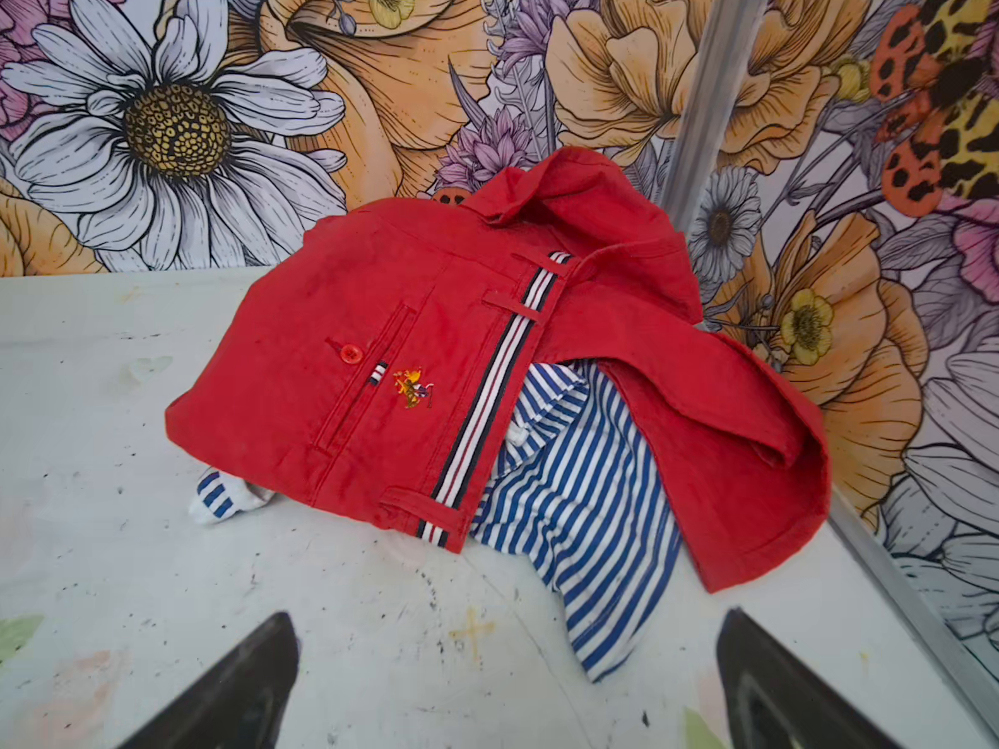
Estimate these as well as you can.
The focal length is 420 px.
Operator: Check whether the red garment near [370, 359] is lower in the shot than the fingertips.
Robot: no
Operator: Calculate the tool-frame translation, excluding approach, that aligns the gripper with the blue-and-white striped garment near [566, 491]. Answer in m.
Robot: 0.043 m to the right / 0.099 m down
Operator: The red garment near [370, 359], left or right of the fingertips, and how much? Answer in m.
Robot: 0.092 m to the left
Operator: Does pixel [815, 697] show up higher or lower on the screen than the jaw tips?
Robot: lower
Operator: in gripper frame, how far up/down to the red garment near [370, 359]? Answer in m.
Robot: 0.029 m down
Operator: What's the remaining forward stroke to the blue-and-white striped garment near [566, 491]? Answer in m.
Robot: 0.163 m
